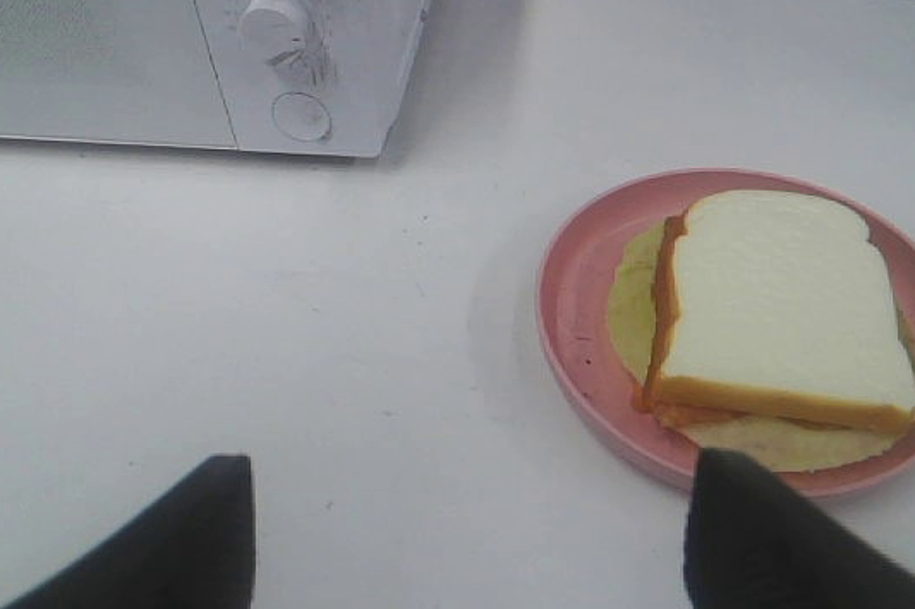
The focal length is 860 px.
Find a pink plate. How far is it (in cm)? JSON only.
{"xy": [586, 251], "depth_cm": 47.4}
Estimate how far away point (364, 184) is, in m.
0.544
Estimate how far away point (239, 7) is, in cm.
46.6
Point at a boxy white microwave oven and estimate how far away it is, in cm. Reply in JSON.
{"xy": [232, 31], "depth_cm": 47.8}
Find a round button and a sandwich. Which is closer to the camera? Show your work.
Round button: at (301, 117), depth ≈ 51.8 cm
Sandwich: at (776, 349), depth ≈ 38.3 cm
Comparison: 38.3 < 51.8
Closer: sandwich
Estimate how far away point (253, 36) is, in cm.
45.9
